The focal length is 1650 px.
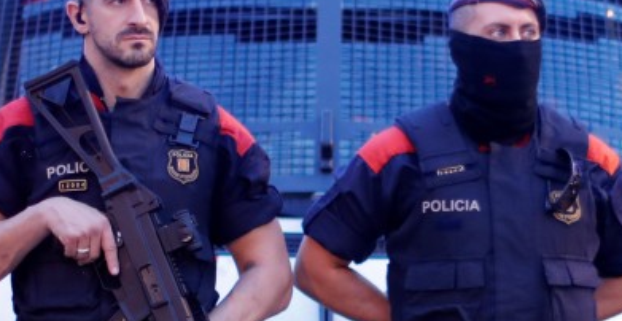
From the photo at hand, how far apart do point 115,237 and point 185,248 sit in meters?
0.18

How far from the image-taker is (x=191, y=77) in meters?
5.13

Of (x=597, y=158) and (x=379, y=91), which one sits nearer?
(x=597, y=158)

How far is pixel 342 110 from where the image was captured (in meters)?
4.98

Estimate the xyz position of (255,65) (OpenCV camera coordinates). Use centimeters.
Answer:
(-17, -29, 512)

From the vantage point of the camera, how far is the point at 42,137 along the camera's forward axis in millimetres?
3779

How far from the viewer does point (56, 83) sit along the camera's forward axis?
12.5 ft

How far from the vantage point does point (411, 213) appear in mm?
3913

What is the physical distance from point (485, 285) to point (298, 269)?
49cm

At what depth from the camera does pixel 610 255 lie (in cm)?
409

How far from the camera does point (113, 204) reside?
142 inches

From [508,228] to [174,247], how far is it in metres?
0.81

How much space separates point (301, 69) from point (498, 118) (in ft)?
4.24

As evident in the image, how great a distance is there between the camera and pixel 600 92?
5.13 meters

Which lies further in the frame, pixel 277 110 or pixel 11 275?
pixel 277 110

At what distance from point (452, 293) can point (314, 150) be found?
3.85 feet

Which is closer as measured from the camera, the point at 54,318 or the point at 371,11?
the point at 54,318

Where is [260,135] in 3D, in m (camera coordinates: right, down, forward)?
(-0.15, -0.07, 4.96)

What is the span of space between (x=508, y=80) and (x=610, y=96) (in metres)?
1.39

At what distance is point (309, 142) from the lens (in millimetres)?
4926

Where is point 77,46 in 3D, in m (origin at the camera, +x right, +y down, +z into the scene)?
(-0.74, -0.36, 5.20)
